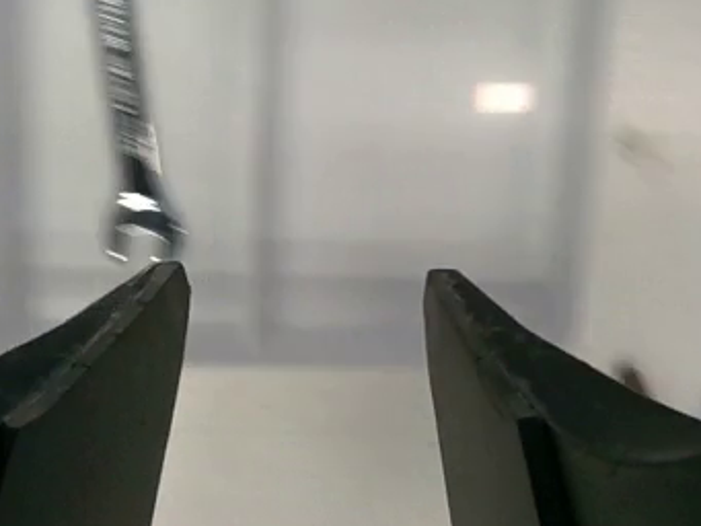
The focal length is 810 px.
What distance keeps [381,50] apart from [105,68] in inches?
3.42

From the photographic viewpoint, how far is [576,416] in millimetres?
80

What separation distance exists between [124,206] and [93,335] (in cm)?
15.9

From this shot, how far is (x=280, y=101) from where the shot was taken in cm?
25.4

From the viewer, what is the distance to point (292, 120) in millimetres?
256

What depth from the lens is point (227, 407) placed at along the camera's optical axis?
0.935ft

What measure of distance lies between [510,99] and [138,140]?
0.12 metres

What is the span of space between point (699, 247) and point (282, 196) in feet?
0.48

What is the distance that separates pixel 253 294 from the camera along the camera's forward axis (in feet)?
0.89

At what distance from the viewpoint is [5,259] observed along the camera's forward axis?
0.848 feet

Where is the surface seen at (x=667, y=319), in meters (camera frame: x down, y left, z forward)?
(0.020, -0.111, 0.287)

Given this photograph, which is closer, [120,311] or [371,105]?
[120,311]

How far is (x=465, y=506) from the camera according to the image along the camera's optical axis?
0.384 ft

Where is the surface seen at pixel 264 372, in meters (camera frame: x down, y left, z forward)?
(0.038, 0.030, 0.282)

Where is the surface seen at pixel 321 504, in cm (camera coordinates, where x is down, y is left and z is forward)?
(8.6, 1.0, 29.7)

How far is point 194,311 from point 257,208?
0.04 m

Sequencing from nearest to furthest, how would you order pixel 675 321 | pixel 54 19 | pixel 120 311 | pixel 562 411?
pixel 562 411 → pixel 120 311 → pixel 54 19 → pixel 675 321

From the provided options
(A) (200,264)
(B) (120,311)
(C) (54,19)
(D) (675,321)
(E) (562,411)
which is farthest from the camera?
(D) (675,321)

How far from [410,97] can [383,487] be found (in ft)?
0.46

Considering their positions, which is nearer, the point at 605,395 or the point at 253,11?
the point at 605,395

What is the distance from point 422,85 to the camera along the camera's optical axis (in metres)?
0.26

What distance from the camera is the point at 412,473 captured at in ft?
0.97

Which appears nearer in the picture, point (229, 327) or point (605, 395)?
point (605, 395)
